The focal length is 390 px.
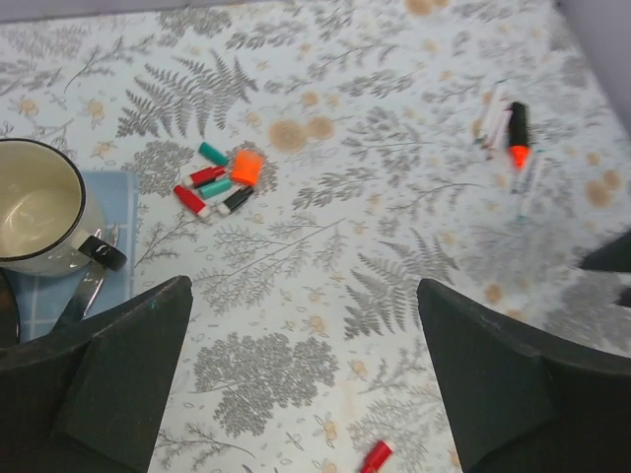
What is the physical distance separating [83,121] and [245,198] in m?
0.174

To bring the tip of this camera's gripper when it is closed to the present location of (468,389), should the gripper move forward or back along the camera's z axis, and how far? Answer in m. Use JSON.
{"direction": "back", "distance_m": 0.046}

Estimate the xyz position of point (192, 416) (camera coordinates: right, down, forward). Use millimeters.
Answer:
(-98, 151, 329)

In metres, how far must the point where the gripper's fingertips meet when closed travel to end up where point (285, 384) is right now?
0.236

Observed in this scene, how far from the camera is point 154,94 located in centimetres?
39.7

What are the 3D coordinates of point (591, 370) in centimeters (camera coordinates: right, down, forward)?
(4.6, 2.1, 6.3)

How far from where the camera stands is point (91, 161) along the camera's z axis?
363 mm

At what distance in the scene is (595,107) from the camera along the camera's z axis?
0.563m

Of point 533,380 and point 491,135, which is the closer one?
point 533,380

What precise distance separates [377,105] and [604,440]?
0.451 m

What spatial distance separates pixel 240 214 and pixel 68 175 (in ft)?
0.494

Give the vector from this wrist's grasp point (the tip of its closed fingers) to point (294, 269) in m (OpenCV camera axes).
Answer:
(-0.012, 0.011, 0.236)

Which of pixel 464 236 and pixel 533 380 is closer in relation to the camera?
pixel 533 380

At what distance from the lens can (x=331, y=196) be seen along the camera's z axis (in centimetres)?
41.7

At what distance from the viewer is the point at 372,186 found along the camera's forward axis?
43.3 centimetres

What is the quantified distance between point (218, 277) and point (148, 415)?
0.845 feet

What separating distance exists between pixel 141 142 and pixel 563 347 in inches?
15.34

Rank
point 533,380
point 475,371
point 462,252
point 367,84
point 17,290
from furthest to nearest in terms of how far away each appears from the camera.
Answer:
1. point 367,84
2. point 462,252
3. point 17,290
4. point 475,371
5. point 533,380

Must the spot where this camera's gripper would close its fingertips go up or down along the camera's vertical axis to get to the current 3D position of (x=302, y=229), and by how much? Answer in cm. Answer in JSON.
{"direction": "up", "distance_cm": 2.9}

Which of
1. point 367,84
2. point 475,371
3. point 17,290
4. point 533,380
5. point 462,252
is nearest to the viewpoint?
point 533,380

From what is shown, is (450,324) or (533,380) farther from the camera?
(450,324)

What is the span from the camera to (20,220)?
0.323 meters

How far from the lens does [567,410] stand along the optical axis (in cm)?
6.4

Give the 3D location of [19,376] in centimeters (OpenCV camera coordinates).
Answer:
(-4.6, 2.2, 6.1)

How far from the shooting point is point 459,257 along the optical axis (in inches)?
17.19

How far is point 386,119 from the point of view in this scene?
462mm

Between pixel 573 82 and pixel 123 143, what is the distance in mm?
620
